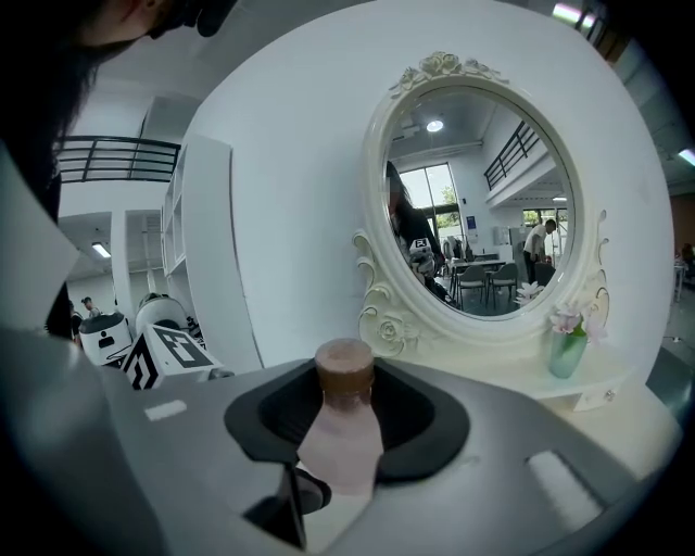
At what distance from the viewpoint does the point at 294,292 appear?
553mm

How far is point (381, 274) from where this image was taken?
14.06 inches

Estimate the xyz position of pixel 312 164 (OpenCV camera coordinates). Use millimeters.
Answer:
(-104, -325, 415)

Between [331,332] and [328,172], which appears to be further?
[331,332]

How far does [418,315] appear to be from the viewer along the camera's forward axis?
326 mm

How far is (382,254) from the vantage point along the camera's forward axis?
0.340m

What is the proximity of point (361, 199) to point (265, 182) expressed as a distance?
1.448 ft

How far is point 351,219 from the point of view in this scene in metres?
0.386

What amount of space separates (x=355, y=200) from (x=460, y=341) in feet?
1.299

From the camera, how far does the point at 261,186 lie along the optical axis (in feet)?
1.830

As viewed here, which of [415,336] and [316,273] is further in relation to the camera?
[316,273]

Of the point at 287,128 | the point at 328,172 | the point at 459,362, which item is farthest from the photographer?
the point at 287,128

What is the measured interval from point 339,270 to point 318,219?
15.3 centimetres

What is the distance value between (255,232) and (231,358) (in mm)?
608

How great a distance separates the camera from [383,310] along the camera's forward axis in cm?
37.1

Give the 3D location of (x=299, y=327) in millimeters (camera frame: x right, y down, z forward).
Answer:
(-181, 186, 578)

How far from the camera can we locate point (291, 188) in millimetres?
475
